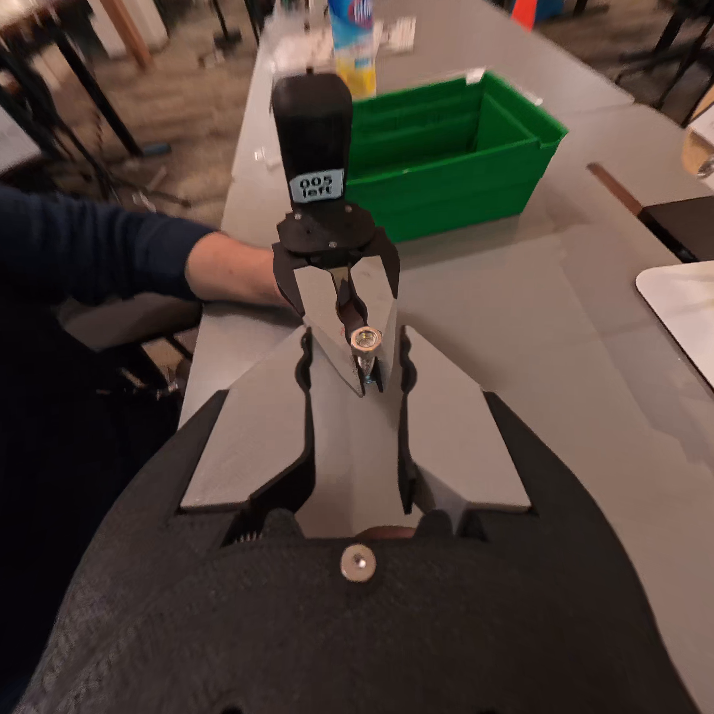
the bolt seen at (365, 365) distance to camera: 6.9 inches.
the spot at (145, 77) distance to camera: 140.1 inches.
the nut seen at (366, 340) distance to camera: 6.6 inches.
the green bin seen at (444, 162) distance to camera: 12.8 inches.
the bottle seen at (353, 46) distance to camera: 23.0 inches.
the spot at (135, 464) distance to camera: 13.6 inches.
